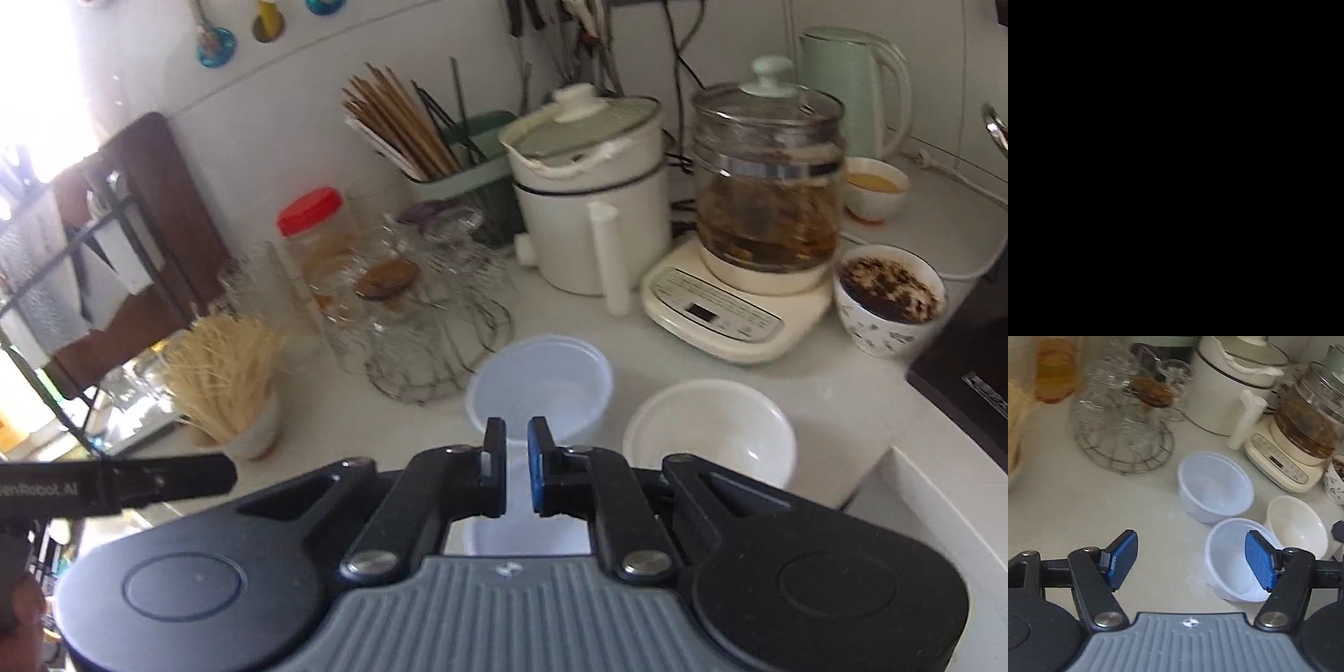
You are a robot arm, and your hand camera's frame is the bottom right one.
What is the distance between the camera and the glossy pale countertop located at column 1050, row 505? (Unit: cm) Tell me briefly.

The glossy pale countertop located at column 1050, row 505 is at a depth of 34.7 centimetres.

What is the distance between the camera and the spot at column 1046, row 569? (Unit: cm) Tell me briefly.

The spot at column 1046, row 569 is at a depth of 9.5 centimetres.

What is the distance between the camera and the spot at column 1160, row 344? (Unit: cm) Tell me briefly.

The spot at column 1160, row 344 is at a depth of 46.3 centimetres.

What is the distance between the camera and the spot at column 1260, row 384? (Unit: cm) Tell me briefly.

The spot at column 1260, row 384 is at a depth of 44.9 centimetres.

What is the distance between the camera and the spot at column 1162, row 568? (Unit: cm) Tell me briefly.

The spot at column 1162, row 568 is at a depth of 35.2 centimetres.

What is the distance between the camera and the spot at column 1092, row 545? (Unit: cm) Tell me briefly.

The spot at column 1092, row 545 is at a depth of 33.8 centimetres.

